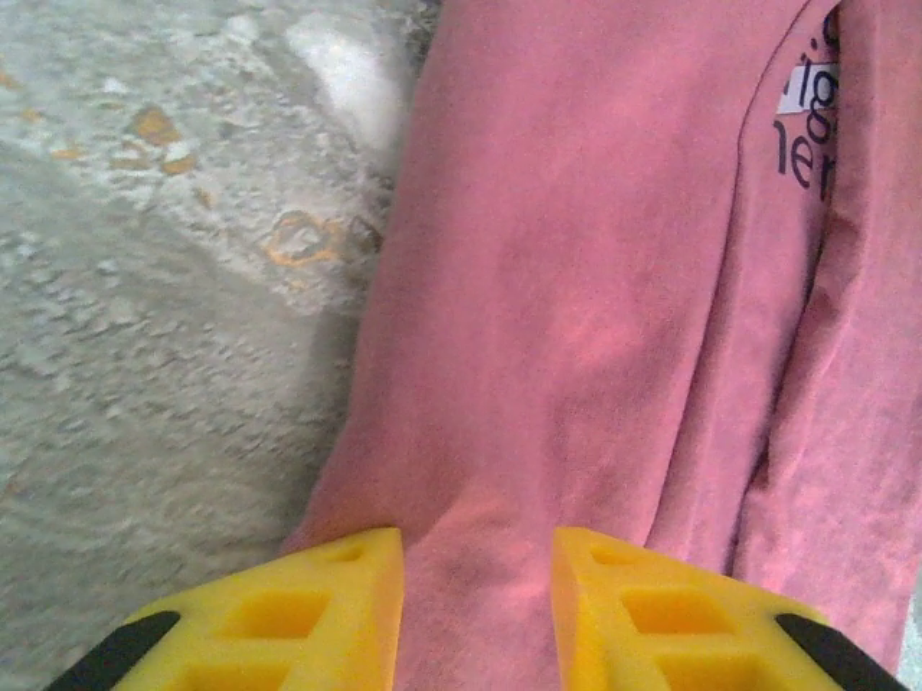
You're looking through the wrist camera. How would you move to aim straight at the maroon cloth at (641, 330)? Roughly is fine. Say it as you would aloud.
right by four centimetres and up by two centimetres
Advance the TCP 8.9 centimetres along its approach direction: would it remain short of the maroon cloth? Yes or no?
no
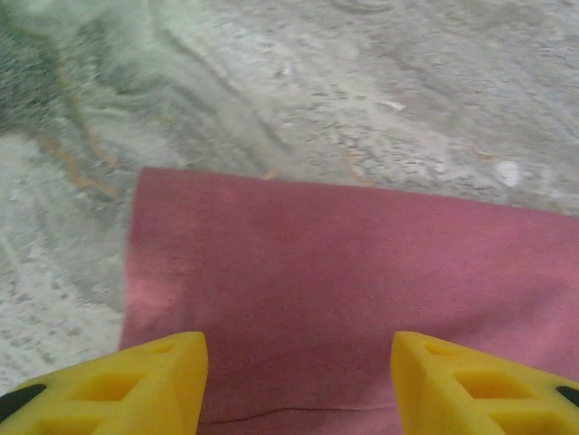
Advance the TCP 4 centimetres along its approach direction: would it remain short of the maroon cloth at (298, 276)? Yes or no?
no
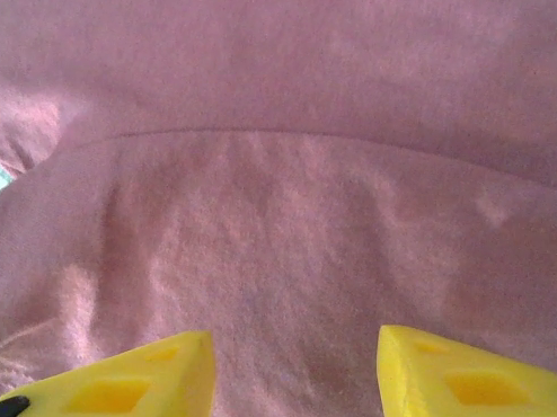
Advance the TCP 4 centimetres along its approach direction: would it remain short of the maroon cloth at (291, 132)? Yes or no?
no
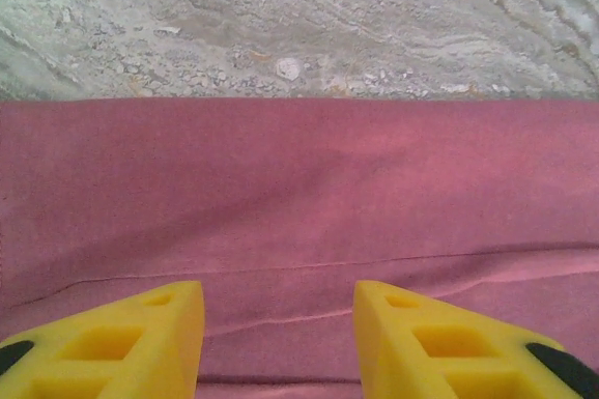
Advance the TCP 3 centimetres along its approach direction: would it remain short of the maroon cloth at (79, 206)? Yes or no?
yes
